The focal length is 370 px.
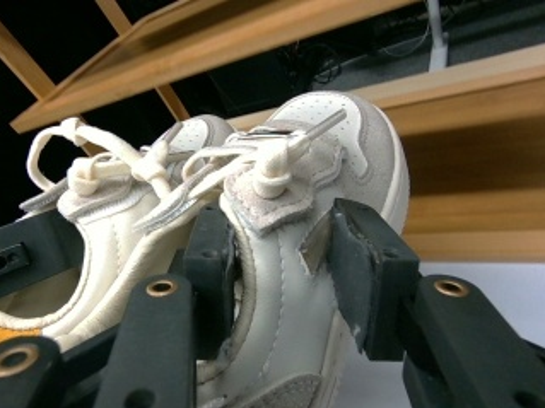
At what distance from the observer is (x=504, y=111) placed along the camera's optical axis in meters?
0.349

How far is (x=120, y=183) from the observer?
0.451 ft

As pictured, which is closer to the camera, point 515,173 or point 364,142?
point 364,142

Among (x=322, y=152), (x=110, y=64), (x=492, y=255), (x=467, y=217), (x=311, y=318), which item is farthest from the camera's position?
(x=110, y=64)

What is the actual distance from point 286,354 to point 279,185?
0.131ft

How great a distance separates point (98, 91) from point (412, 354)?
0.276m

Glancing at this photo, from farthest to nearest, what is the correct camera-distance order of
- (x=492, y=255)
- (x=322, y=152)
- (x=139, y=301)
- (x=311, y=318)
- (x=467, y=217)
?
(x=467, y=217) → (x=492, y=255) → (x=322, y=152) → (x=311, y=318) → (x=139, y=301)

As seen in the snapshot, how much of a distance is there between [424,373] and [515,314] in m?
0.203

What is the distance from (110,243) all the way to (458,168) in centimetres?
29.7

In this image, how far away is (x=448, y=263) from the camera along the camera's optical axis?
269 millimetres

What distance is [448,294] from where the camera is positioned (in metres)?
0.069

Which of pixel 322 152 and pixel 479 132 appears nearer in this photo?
pixel 322 152

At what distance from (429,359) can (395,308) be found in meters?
0.011

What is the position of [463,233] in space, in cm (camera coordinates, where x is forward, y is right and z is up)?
(27.0, 13.5, -2.1)

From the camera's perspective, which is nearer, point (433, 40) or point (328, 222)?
point (328, 222)

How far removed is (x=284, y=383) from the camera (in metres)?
0.085

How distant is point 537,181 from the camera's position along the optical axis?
283 mm

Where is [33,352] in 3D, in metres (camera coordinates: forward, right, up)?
(0.053, -0.036, -0.022)

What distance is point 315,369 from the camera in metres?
0.089

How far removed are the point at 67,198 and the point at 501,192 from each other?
293 millimetres

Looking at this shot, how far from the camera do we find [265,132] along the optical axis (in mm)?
137

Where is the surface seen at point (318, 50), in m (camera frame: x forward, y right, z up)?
(2.007, 0.244, 0.825)

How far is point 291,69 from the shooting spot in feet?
6.505
